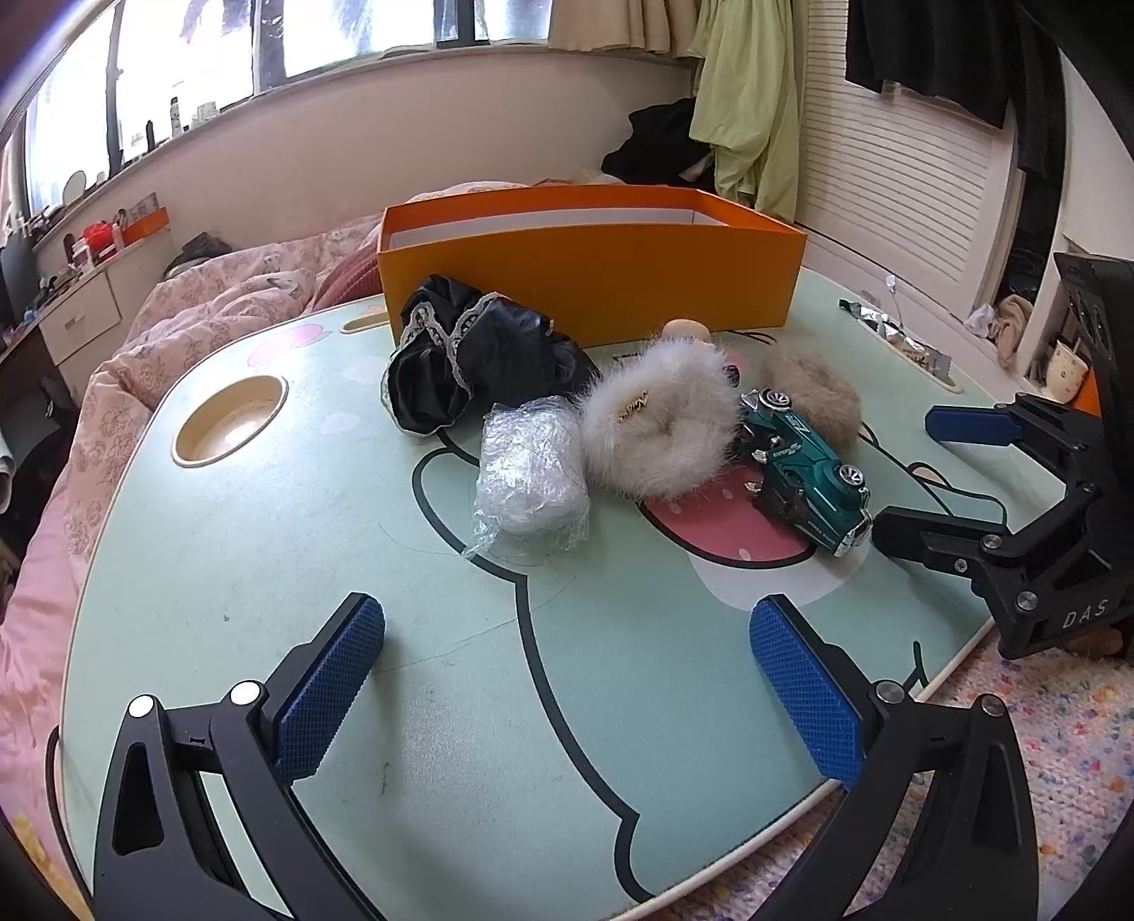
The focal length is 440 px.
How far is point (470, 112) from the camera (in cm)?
96.9
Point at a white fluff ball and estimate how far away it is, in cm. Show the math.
Pixel: (663, 443)
Opposite edges: (657, 341), (664, 497)
Apparent span = sqrt((664 - 657)**2 + (497 - 341)**2) = 156 px
True span ~ 4.9 cm
Distance = focal length * true span / apparent span = 440 * 4.9 / 156 = 13.8 cm
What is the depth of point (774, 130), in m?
0.726
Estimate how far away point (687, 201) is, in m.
0.290
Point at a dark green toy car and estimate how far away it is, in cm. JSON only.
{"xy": [809, 487], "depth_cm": 11.6}
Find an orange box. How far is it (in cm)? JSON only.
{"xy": [612, 260], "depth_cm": 18.3}
